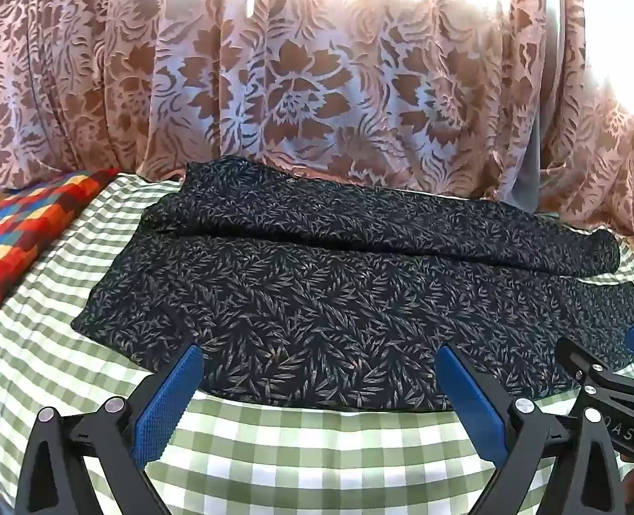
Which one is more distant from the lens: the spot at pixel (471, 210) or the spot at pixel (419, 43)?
The spot at pixel (471, 210) lies farther out.
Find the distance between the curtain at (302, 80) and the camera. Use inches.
About 14.9 inches.
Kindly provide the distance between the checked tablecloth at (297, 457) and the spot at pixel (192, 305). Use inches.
About 6.0 inches.
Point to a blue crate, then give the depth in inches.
I can't answer that: there isn't a blue crate in the photo.
